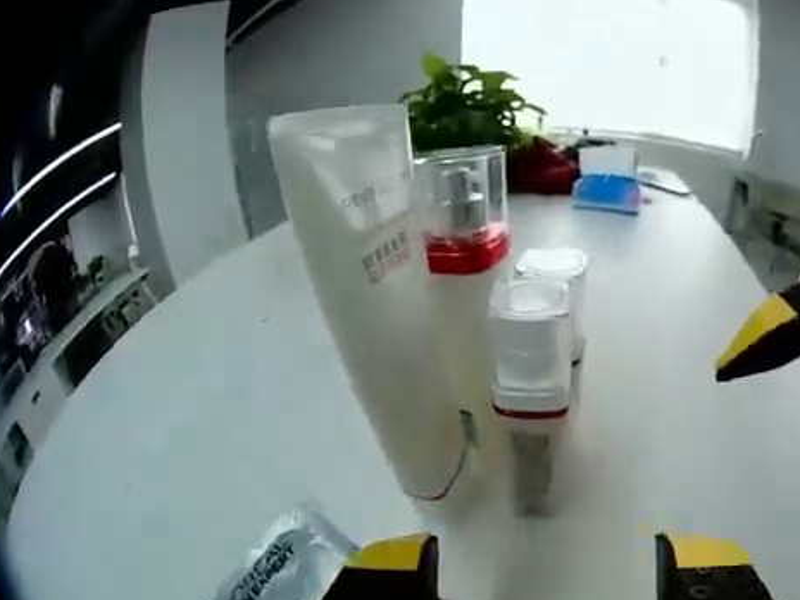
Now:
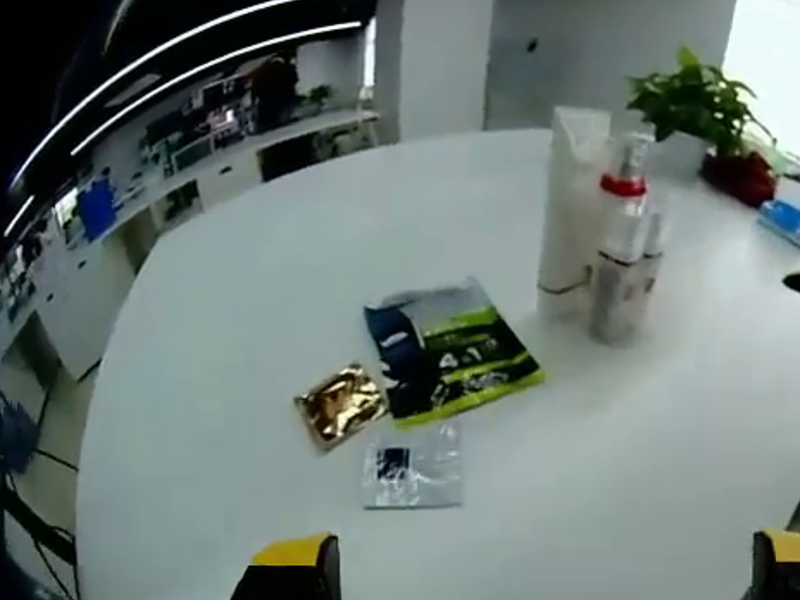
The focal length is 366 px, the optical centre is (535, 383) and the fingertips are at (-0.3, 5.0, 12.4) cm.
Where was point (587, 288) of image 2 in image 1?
[479, 447]
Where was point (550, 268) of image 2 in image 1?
[418, 468]
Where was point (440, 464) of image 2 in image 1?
out of view
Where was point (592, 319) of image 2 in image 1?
[519, 495]
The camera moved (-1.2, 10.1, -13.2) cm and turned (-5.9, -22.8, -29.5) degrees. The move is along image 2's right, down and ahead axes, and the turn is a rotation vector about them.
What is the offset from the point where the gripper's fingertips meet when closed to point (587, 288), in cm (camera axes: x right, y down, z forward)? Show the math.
Match in image 1: (479, 447)
Lens distortion: small
Without the rotation = (479, 447) rotated by (5.9, 22.8, 29.5) degrees = (605, 412)
Shift in y = 412 − 288 = 124 px
Pixels from centre = 412 − 383 = 29 px
Depth = (focal length × move down − pixels from centre × move ahead) ÷ shift = (366 × 10.1 − 29 × (-13.2)) ÷ 124 = (3696.6 − (-382.8)) ÷ 124 = 4079.4 ÷ 124 = 32.9 cm
Right of the camera ≈ 4.8 cm
Down from the camera ≈ -8.8 cm
Offset = (right, down, depth) − fingertips = (4.8, -8.8, 32.9) − (-0.3, 5.0, 12.4) = (5.1, -13.8, 20.5) cm
Between the fingers? no
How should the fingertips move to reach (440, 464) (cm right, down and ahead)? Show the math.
Match in image 1: out of view, so can't triangulate
Depth by eye ≈ 22.4 cm
Right of the camera ≈ -6.0 cm
Down from the camera ≈ 5.2 cm
Offset = (right, down, depth) − fingertips = (-6.0, 5.2, 22.4) − (-0.3, 5.0, 12.4) = (-5.7, 0.2, 10.0) cm
Between the fingers? no
